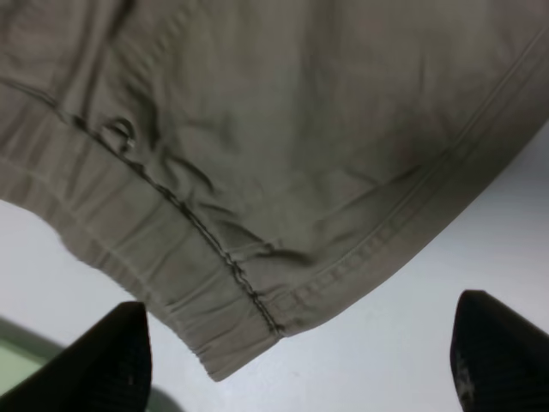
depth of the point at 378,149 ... 256 millimeters
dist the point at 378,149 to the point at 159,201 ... 114 millimeters
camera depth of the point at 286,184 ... 268 millimeters
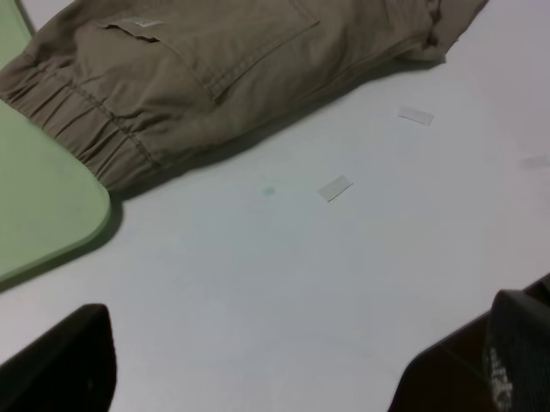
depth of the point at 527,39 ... 522 millimeters
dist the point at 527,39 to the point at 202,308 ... 413 millimeters
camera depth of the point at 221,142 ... 426 millimeters
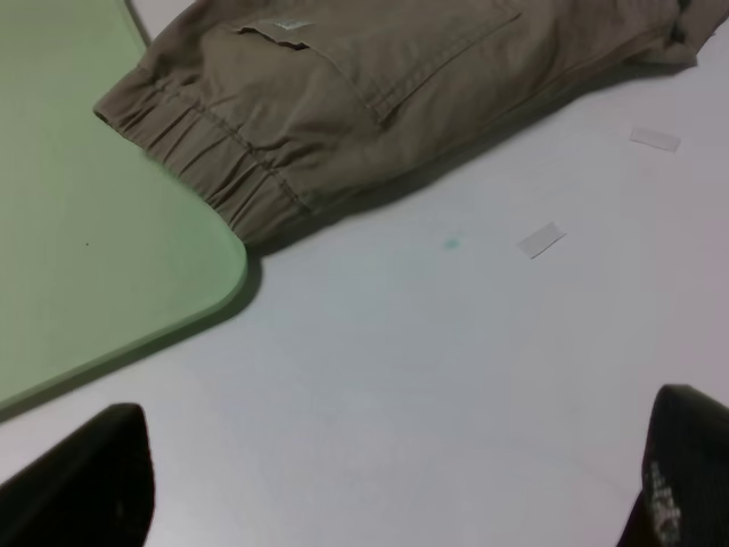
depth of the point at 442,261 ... 405 millimeters
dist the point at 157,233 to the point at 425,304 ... 167 millimeters
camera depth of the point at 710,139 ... 441 millimeters
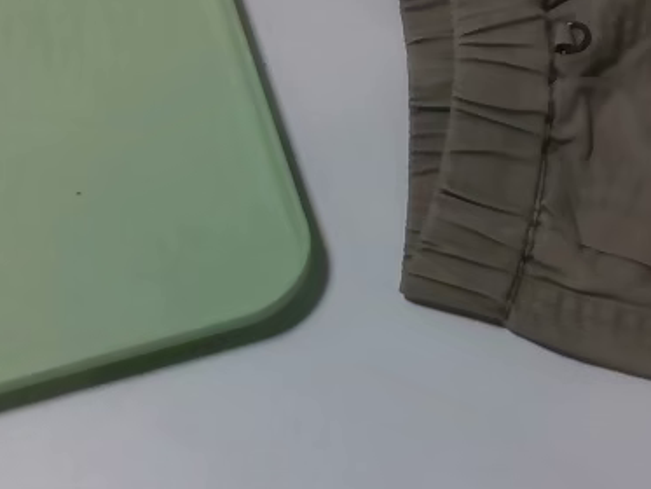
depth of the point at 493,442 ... 369 millimeters
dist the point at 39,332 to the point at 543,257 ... 192 millimeters
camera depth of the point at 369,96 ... 463 millimeters
